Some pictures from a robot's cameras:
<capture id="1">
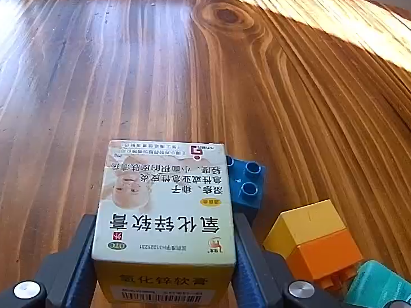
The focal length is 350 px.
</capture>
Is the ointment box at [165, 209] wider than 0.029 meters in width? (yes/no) yes
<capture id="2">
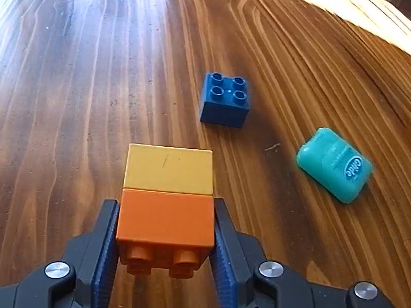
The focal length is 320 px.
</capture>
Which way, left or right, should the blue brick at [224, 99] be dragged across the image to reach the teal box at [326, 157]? right
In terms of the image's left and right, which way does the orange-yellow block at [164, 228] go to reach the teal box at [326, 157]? right
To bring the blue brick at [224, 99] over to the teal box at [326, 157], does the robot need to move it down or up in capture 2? down
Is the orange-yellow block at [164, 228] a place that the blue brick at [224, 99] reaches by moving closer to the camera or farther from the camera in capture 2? closer
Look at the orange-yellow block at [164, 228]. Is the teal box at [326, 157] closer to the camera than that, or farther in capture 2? farther
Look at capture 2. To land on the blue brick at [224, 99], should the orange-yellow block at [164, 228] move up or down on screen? up
